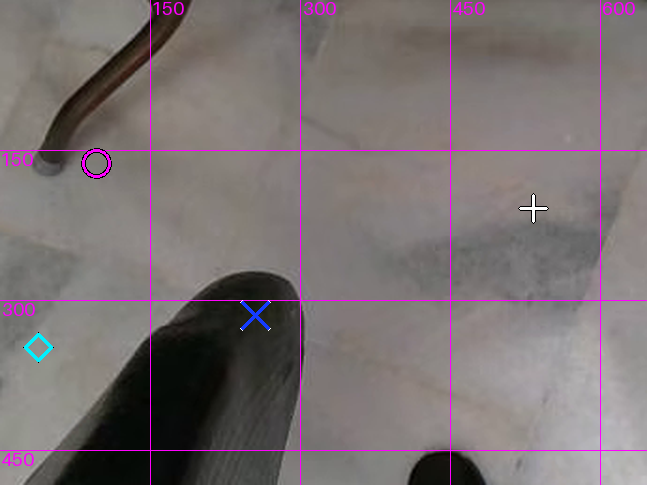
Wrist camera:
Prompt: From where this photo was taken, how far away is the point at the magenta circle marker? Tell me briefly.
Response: Depth: 796 mm.

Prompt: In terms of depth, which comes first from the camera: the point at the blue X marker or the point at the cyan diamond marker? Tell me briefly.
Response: Closer: the point at the blue X marker

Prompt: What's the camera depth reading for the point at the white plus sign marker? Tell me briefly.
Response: I'd estimate 674 mm.

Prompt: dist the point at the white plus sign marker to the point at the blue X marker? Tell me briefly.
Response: About 625 mm, straight-line.

